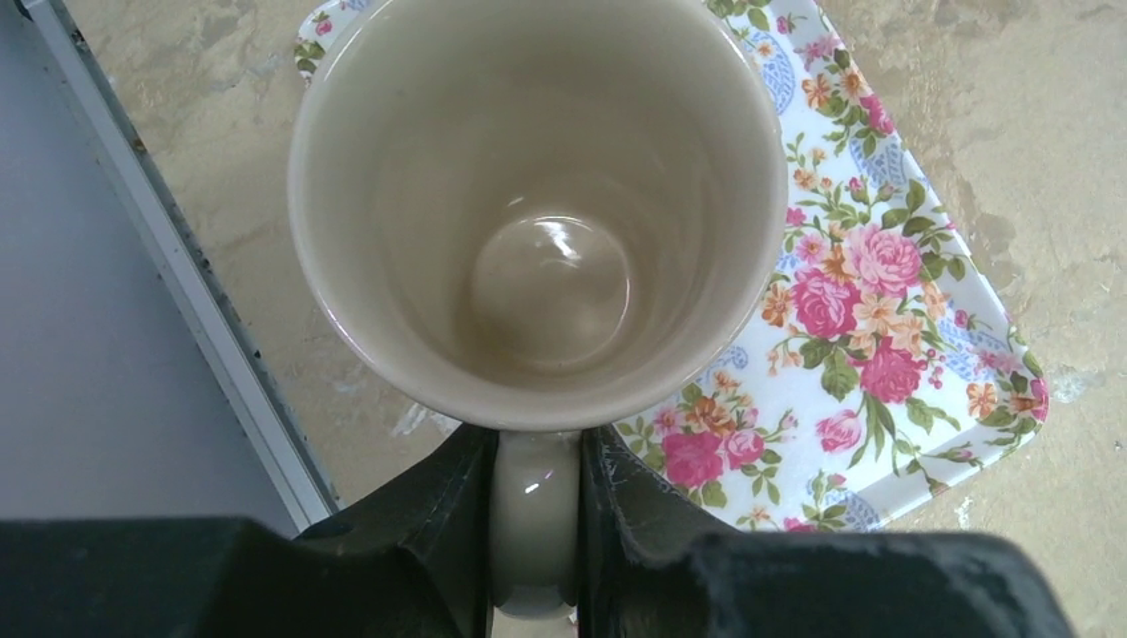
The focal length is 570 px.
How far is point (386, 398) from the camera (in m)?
0.238
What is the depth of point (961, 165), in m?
0.255
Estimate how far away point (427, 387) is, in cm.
10.1
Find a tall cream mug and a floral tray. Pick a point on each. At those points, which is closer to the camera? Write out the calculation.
Tall cream mug: pixel (537, 165), depth: about 15.7 cm
Floral tray: pixel (875, 391), depth: about 23.8 cm
Comparison: 15.7 < 23.8
Closer to the camera: tall cream mug
